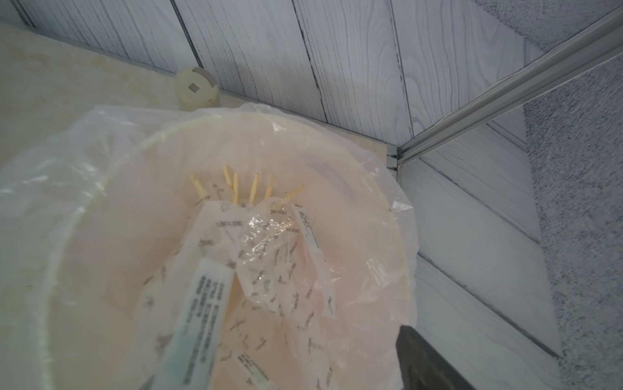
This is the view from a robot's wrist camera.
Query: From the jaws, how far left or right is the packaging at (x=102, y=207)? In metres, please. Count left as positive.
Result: 0.104
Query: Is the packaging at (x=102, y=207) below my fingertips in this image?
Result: no
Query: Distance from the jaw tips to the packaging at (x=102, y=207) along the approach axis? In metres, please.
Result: 0.034
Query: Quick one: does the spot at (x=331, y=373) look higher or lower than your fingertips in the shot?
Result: lower
